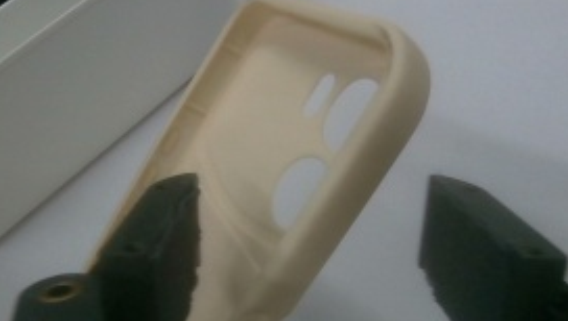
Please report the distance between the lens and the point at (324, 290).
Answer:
Approximately 20.6 centimetres
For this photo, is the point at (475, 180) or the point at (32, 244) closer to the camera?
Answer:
The point at (475, 180)
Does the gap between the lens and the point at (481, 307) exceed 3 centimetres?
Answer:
Yes
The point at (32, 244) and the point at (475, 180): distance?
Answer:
Approximately 26.9 centimetres
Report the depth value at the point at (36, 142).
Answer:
Approximately 28.6 centimetres
